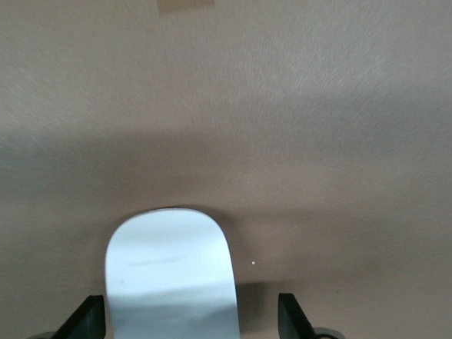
| the white oval mouse at (172, 295) fingertip range | 0.03 m. |
